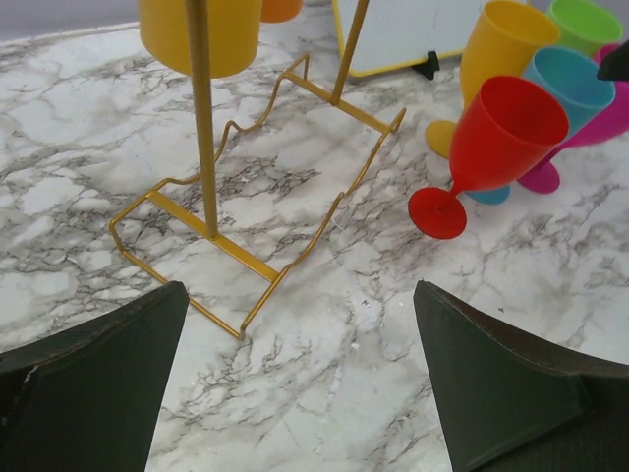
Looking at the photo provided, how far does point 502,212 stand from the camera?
19.17 inches

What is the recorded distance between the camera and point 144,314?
0.370ft

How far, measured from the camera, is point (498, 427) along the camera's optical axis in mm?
82

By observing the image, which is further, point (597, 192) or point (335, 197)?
point (597, 192)

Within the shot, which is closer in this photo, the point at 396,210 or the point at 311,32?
the point at 396,210

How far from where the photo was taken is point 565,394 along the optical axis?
0.197 ft

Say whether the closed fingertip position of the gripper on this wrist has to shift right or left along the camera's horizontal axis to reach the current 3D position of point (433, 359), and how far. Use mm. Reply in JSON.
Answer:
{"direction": "right", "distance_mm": 45}

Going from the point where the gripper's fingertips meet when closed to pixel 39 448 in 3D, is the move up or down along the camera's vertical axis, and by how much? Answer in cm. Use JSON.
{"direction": "down", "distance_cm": 2.0}

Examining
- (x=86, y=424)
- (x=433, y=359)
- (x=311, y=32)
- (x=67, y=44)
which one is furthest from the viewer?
(x=311, y=32)

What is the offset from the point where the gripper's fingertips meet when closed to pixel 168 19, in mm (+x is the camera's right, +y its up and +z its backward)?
(-84, 154, -83)

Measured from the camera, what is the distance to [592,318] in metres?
0.43

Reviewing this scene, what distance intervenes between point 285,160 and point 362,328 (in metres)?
0.22

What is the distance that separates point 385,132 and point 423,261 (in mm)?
156

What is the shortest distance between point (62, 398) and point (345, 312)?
0.33m

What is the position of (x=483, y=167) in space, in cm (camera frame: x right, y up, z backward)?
(14.9, 6.6, -34.5)

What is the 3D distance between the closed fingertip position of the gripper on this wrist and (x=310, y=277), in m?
0.25

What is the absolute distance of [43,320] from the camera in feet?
1.11

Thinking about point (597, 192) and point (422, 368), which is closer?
point (422, 368)

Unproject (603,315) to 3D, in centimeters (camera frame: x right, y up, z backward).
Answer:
(32.8, -8.5, -43.7)

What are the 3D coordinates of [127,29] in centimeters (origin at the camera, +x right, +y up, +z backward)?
(-27.1, 30.0, -54.3)

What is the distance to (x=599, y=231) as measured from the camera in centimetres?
49.9

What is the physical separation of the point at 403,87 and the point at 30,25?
516 mm

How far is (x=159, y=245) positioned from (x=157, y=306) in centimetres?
29.2

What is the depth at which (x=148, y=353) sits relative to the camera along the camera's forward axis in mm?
115

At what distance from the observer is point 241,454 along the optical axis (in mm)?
314

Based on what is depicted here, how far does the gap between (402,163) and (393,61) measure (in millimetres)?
170

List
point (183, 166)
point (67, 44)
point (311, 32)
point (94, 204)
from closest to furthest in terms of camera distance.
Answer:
point (94, 204), point (183, 166), point (67, 44), point (311, 32)
